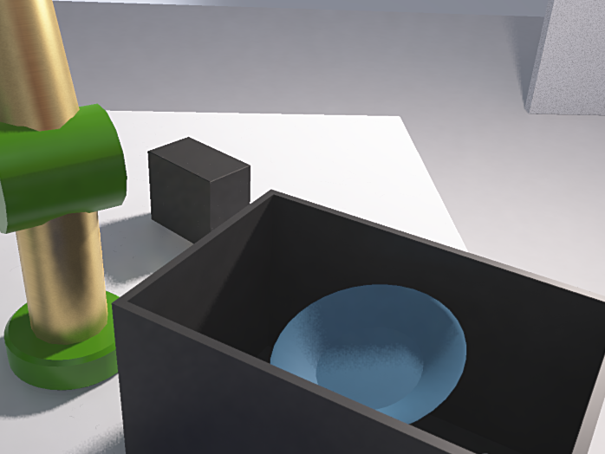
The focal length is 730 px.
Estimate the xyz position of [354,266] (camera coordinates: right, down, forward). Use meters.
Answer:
(0.044, 0.033, 0.619)

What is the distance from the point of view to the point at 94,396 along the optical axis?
647 mm

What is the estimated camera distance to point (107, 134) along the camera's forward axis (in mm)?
583

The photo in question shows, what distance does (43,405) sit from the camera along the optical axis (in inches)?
24.97

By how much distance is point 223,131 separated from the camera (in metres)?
1.163

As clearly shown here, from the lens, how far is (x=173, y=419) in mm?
507

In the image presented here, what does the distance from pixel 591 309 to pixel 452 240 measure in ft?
1.271

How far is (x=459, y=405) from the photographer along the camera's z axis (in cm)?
62.6

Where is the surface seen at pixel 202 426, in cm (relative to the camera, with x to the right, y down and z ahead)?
(-6.7, 13.4, 49.4)

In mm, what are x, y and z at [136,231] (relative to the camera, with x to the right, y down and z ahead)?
(-201, 6, 888)

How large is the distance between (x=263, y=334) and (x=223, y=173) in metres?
0.212

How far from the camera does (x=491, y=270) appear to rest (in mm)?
555

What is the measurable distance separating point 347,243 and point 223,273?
10.6 cm

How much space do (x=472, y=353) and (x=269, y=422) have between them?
8.35 inches

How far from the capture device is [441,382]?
1.622 feet

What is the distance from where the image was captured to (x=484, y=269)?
21.93 inches

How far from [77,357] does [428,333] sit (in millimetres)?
307

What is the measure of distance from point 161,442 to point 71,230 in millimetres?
189
